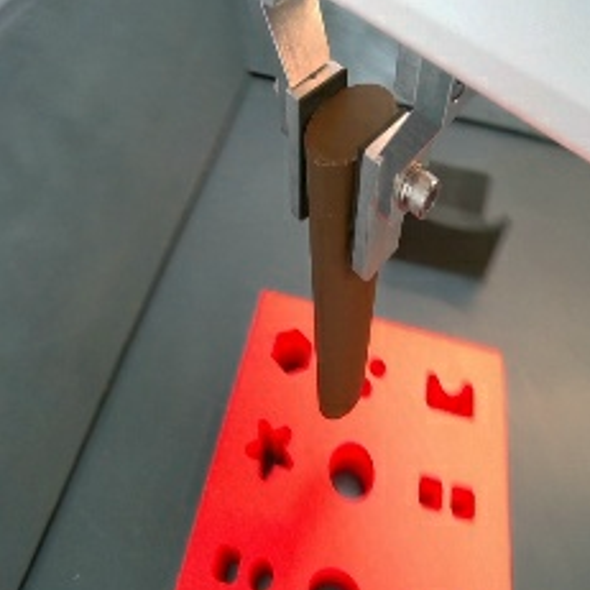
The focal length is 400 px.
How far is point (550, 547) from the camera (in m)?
0.338
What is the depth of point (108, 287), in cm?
40.2
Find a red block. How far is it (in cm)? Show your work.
Pixel: (417, 535)
Endpoints: (213, 461), (506, 461)
Apparent size = 506 − 213 = 293 px
Real size ≈ 23.4 cm
Depth = focal length × real size / apparent size = 400 × 23.4 / 293 = 31.9 cm
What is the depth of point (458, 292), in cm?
45.8
